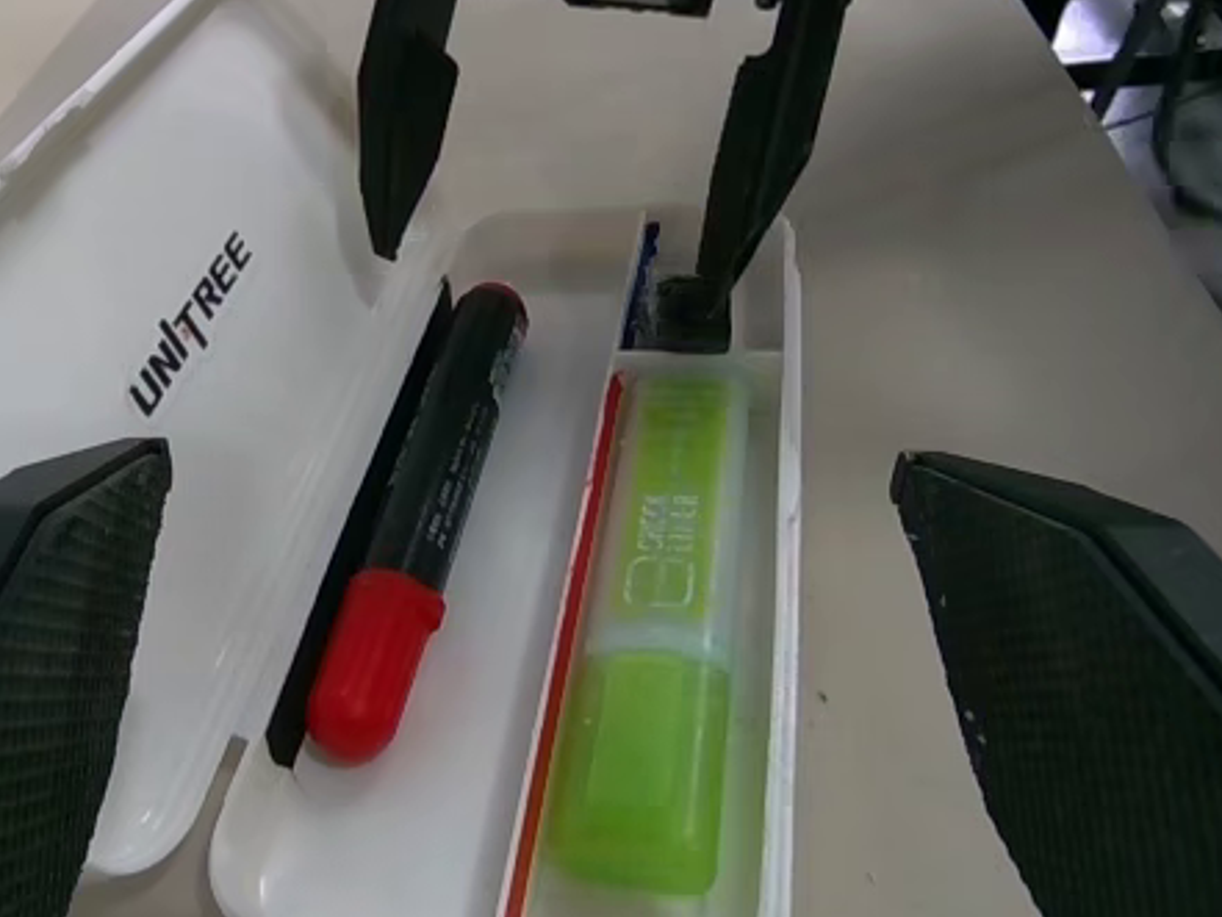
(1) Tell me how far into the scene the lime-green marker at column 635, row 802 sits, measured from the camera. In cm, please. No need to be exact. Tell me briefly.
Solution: In camera coordinates, the lime-green marker at column 635, row 802 has a depth of 17 cm.
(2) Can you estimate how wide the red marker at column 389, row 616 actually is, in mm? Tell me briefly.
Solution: Measured across, the red marker at column 389, row 616 comes to 16 mm.
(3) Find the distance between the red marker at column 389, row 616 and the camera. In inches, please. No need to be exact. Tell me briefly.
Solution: Looking through the camera, the red marker at column 389, row 616 is about 8 in away.
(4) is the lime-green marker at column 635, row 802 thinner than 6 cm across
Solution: Yes.
